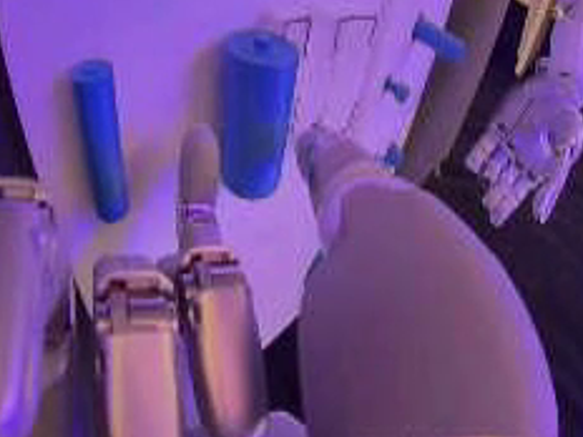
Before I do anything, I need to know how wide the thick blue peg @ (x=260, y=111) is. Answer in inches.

1.1 in.

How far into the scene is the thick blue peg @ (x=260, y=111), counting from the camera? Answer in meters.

0.134 m.

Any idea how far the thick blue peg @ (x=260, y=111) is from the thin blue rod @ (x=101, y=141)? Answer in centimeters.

6.2 cm.

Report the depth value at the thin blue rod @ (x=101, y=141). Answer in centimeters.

10.3 cm.

